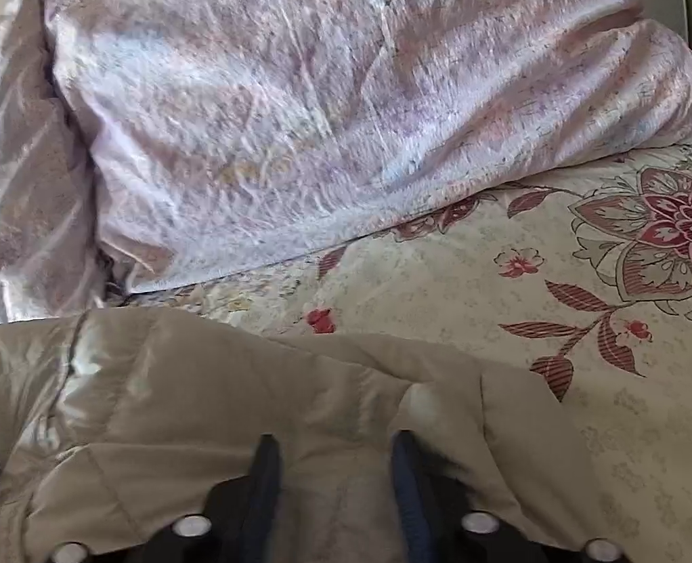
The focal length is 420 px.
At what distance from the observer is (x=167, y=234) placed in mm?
308

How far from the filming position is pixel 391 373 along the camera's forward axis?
133 mm

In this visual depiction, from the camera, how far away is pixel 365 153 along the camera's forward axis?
0.888ft

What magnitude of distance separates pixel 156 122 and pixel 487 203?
0.240 metres

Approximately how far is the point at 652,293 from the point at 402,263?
0.146 metres

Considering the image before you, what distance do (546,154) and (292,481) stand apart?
0.250 m

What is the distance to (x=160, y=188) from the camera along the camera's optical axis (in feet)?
0.948

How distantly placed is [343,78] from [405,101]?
0.043 meters

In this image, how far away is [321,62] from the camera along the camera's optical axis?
24.0 cm

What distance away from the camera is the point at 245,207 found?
290 millimetres

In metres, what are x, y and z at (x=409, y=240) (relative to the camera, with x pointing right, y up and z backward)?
(0.040, 0.026, -0.261)

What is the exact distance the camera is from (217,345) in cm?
13.4

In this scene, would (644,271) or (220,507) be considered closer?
(220,507)

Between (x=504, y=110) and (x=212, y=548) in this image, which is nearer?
(x=212, y=548)

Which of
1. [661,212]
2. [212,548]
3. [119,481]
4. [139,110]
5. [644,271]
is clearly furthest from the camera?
[139,110]

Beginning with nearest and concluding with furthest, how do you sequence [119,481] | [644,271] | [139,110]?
[119,481], [644,271], [139,110]

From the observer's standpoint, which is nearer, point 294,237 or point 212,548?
point 212,548

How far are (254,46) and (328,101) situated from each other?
0.062 metres

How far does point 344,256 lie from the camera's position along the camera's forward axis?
0.889 feet

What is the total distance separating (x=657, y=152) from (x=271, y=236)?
1.035ft

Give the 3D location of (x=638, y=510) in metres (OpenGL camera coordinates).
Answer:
(0.110, -0.079, -0.108)

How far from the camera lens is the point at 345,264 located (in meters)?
0.265

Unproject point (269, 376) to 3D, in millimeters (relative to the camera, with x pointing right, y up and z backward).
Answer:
(-25, -30, -131)
